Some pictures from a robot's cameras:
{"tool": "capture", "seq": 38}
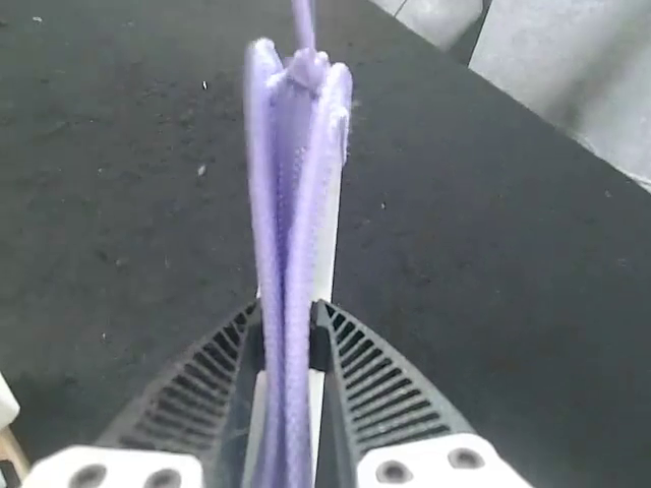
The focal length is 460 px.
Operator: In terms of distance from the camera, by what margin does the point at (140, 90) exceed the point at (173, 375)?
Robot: 281 mm
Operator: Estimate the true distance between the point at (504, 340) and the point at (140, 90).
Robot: 338 mm
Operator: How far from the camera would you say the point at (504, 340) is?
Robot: 300 mm
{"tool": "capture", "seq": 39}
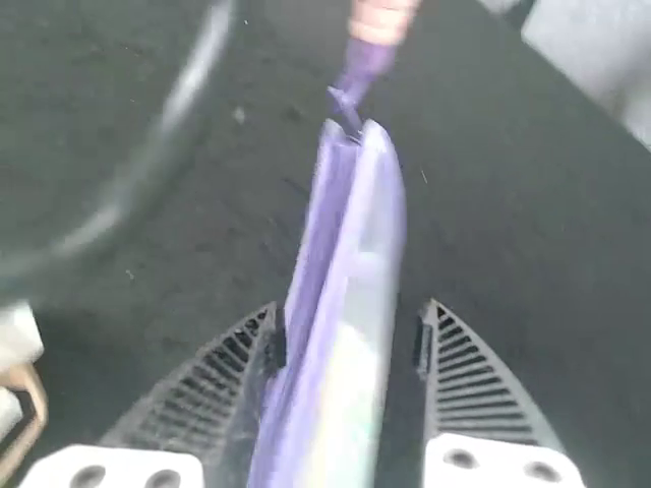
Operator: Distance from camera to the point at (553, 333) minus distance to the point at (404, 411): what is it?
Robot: 43 mm
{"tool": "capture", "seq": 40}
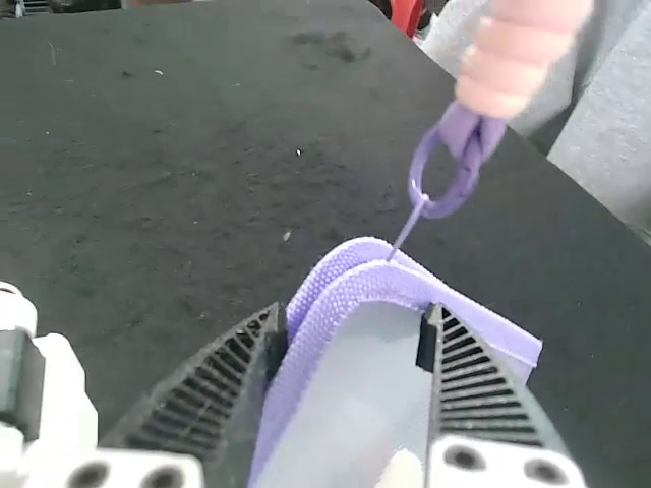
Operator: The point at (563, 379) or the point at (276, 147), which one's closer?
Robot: the point at (563, 379)
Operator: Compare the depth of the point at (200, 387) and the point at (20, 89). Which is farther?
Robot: the point at (20, 89)
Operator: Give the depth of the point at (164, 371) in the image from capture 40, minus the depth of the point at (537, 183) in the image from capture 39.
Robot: -68 mm
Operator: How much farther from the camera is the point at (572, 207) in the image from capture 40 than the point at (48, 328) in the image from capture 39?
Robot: 206 mm
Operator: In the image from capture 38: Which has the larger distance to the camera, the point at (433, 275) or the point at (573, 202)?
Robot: the point at (573, 202)
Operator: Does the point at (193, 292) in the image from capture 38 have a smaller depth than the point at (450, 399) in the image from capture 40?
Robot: no
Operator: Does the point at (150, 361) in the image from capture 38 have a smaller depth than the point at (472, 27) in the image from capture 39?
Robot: yes
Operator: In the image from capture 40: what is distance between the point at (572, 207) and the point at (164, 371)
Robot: 393 mm
